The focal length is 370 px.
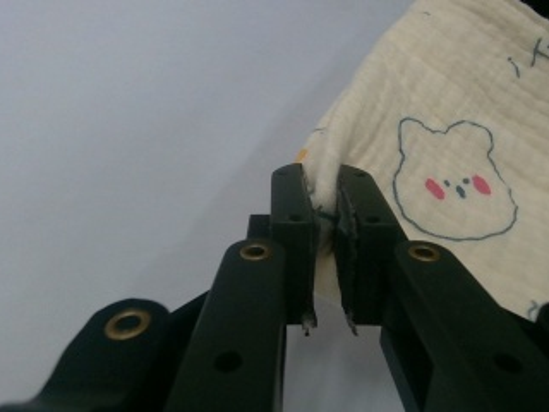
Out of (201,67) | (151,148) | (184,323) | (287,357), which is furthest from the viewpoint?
(201,67)

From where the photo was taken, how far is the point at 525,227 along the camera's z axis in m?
0.141

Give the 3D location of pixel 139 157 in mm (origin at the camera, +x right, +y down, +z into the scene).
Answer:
(-58, -21, 164)

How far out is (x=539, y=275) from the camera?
13.1 centimetres

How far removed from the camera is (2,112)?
0.565 ft

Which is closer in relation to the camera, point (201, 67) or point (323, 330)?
point (323, 330)

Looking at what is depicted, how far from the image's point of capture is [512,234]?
138 mm

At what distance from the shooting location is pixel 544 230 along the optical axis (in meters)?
0.141

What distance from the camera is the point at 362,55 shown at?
0.207m

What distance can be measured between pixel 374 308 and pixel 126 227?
10.4 cm

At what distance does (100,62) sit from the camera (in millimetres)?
191

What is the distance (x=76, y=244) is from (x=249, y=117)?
9.1 cm

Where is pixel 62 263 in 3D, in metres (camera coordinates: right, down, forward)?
(-0.077, 0.021, 0.139)

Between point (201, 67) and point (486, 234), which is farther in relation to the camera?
point (201, 67)

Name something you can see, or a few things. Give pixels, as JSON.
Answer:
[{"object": "cloth", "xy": [452, 172]}]

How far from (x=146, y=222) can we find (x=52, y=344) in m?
0.051

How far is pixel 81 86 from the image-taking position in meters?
0.182

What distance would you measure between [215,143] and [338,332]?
0.096 m
